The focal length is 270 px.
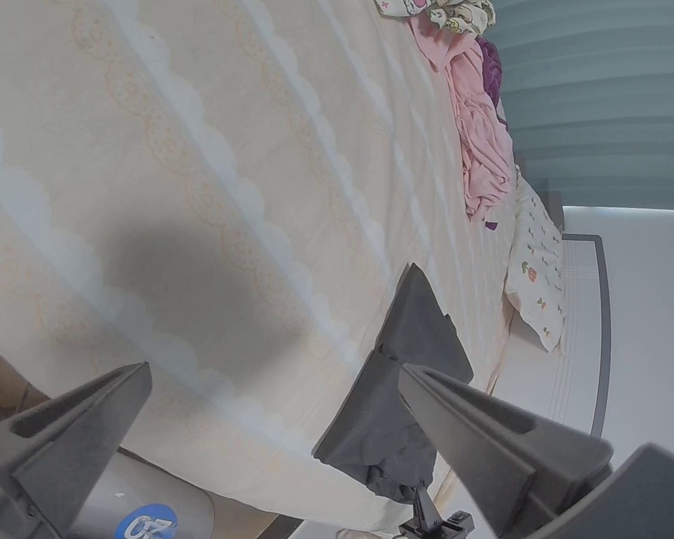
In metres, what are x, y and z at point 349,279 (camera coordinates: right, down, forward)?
(0.009, 0.007, 0.200)

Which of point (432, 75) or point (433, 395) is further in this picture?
point (432, 75)

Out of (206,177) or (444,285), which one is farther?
(444,285)

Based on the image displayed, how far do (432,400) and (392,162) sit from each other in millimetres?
201

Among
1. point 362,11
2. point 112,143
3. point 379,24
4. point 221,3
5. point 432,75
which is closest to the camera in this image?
point 112,143

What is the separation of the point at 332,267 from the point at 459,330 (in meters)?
0.38

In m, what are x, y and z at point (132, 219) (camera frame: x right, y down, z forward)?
(-0.077, -0.018, 0.083)

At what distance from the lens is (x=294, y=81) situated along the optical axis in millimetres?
139

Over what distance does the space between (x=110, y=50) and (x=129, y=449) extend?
18.2 cm

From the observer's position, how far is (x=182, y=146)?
9.5cm

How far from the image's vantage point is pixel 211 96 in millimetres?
101

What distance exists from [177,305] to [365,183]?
0.16 m

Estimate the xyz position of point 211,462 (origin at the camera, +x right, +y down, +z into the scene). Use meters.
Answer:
(-0.067, 0.116, 0.130)

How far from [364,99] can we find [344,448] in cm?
27.6

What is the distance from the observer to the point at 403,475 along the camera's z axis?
301 millimetres

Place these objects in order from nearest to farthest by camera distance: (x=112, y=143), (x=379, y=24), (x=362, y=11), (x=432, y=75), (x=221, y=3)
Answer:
(x=112, y=143), (x=221, y=3), (x=362, y=11), (x=379, y=24), (x=432, y=75)

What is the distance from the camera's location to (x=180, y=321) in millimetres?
104

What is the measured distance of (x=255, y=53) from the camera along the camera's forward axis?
0.12m

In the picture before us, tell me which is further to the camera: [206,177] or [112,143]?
[206,177]

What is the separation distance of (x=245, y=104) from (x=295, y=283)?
0.337ft

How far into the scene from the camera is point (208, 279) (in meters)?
0.11

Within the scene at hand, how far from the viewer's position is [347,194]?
188mm

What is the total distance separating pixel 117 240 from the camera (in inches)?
3.11
